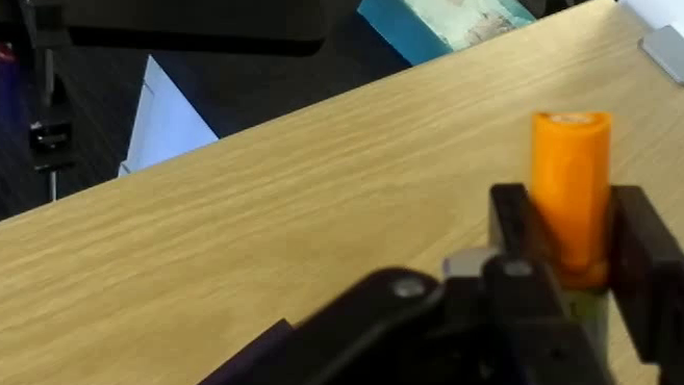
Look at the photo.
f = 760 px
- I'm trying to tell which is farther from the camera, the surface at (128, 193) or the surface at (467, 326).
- The surface at (128, 193) is more distant.
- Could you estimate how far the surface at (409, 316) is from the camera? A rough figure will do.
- Estimated at 113 mm.
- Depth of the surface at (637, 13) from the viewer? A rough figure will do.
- The depth is 661 mm.
